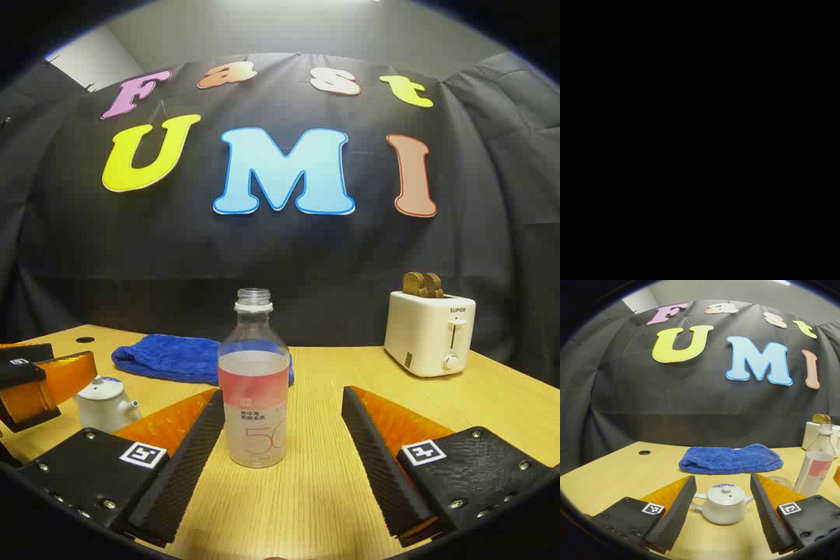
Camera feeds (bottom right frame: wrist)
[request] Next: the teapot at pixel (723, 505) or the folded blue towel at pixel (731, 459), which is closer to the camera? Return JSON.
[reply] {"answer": "teapot"}
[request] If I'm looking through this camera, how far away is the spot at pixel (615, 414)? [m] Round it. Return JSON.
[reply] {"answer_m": 0.63}
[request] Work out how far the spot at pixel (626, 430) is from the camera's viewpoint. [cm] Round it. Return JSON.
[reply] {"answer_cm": 66}
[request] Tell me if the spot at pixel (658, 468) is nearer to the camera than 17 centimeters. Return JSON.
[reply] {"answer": false}
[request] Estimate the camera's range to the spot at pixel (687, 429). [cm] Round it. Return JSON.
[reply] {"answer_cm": 63}
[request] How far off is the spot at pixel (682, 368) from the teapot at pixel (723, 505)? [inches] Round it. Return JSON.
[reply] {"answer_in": 26}
